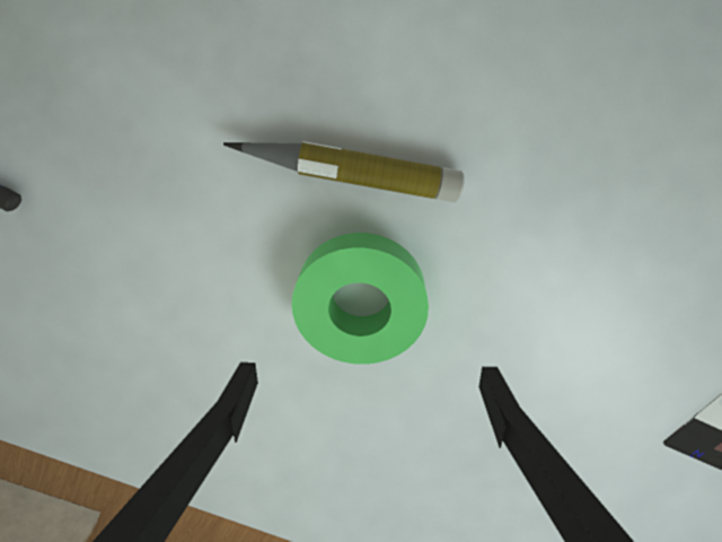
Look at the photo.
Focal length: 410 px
**Question:** Give me the side offset to the roll of tape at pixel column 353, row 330, measured from the fingertips. (Unit: millimeters)
**Answer:** left by 8

**Question:** Looking at the image, is the spot at pixel column 244, row 210 situated on the gripper's left or right?
**Answer:** left

**Question:** What's the left-right separation from the fingertips to the marker at column 360, row 168, in millimeters?
**Answer:** left by 4

**Question:** How far does the arm still need to advance before the fingertips are even with the marker at column 360, row 168, in millimeters? Number only.
**Answer:** 54

**Question:** Which is in closer range of the fingertips, the spot at pixel column 371, row 451 or the spot at pixel column 376, row 241?
**Answer:** spot at pixel column 376, row 241

